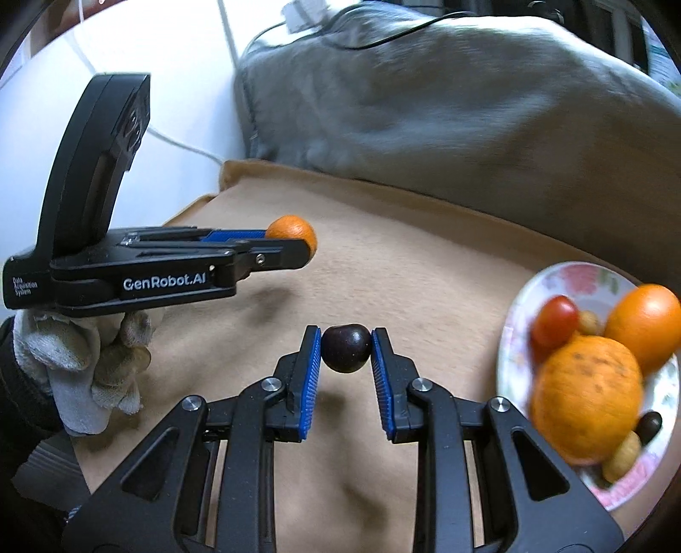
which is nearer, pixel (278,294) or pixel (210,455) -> Between pixel (278,294) and pixel (210,455), the one that comes first in depth is pixel (210,455).
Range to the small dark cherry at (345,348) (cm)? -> Looking through the camera, the small dark cherry at (345,348) is about 10.9 centimetres away.
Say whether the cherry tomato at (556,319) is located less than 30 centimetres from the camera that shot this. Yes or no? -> yes
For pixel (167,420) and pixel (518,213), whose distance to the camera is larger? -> Between pixel (167,420) and pixel (518,213), the more distant from the lens is pixel (518,213).
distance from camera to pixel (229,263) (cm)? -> The depth at pixel (229,263) is 9.6 centimetres.
